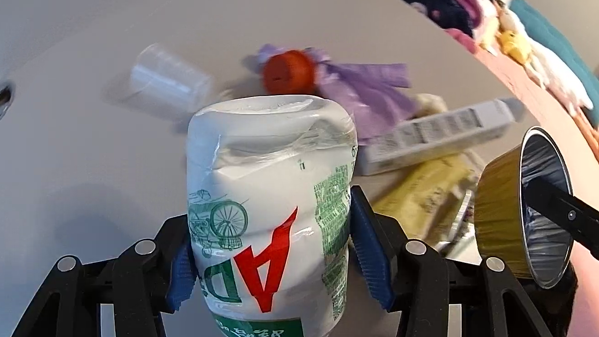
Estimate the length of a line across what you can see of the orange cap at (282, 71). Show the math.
Physical size ≈ 4.6 cm
Edge pixels: (261, 71), (316, 72)
Apparent size = √((316 - 261)² + (72 - 71)²) = 55 px
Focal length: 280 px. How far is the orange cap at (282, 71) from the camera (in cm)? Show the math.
Distance = focal length · physical size / apparent size = 280 · 4.6 / 55 = 23.4 cm
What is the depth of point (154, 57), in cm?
20.5
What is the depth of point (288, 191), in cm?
8.2
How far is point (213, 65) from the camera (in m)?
0.264
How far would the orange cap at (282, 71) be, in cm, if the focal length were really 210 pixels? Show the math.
Distance = focal length · physical size / apparent size = 210 · 4.6 / 55 = 17.6 cm
